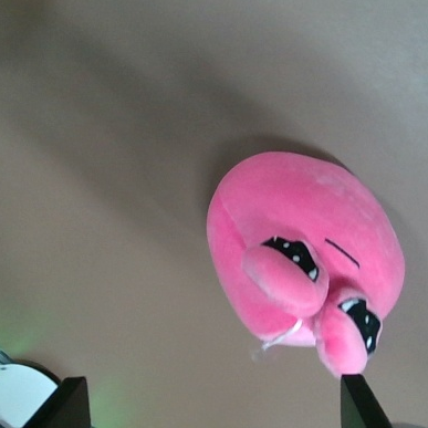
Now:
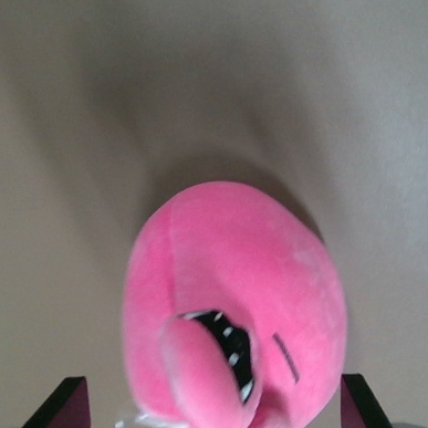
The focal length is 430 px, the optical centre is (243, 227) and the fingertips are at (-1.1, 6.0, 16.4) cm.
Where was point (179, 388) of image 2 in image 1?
[264, 284]
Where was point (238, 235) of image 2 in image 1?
[270, 185]
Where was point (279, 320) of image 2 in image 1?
[324, 227]
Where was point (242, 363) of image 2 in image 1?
[304, 260]
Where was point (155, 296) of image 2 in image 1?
[234, 253]
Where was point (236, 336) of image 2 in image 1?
[293, 246]
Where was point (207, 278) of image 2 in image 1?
[261, 223]
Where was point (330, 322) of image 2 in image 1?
[366, 216]
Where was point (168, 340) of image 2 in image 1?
[247, 263]
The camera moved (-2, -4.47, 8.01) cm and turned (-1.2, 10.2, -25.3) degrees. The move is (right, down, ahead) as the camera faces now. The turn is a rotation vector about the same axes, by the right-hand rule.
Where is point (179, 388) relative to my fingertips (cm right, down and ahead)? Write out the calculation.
In image 1: (264, 284)
Lens distortion: small
With the camera's turn undone = (264, 284) rotated by (1.2, -10.2, 25.3) degrees = (165, 263)
Disparity in y = 263 - 388 = -125 px
Pixels from centre = 263 - 227 = 36 px
Depth = (focal length × move down - pixels from centre × move ahead) / disparity = (430 × (-4.47) - 36 × 8.01) / (-125) = (-1922.1 - 288.36) / (-125) = -2210.46 / (-125) = 17.7 cm
Right of the camera = (x - centre x) × depth / focal length = (179 - 243) × 17.7 / 430 = -2.6 cm
Down from the camera = (y - centre y) × depth / focal length = (388 - 227) × 17.7 / 430 = 6.6 cm
From the fingertips = (right, down, depth) - fingertips = (-2.6, 6.6, 17.7) - (-1.1, 6.0, 16.4) = (-1.5, 0.6, 1.3) cm
Between the fingers? maybe
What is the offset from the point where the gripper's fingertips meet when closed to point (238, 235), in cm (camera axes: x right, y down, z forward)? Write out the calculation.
In image 1: (270, 185)
Lens distortion: small
With the camera's turn undone = (270, 185) rotated by (1.2, -10.2, 25.3) degrees = (213, 175)
Disparity in y = 175 - 235 = -60 px
Pixels from centre = 175 - 227 = -52 px
Depth = (focal length × move down - pixels from centre × move ahead) / disparity = (430 × (-4.47) - (-52) × 8.01) / (-60) = (-1922.1 - (-416.52)) / (-60) = -1505.58 / (-60) = 25.1 cm
Right of the camera = (x - centre x) × depth / focal length = (238 - 243) × 25.1 / 430 = -0.3 cm
Down from the camera = (y - centre y) × depth / focal length = (235 - 227) × 25.1 / 430 = 0.5 cm
From the fingertips = (right, down, depth) - fingertips = (-0.3, 0.5, 25.1) - (-1.1, 6.0, 16.4) = (0.8, -5.5, 8.7) cm
Between the fingers? no
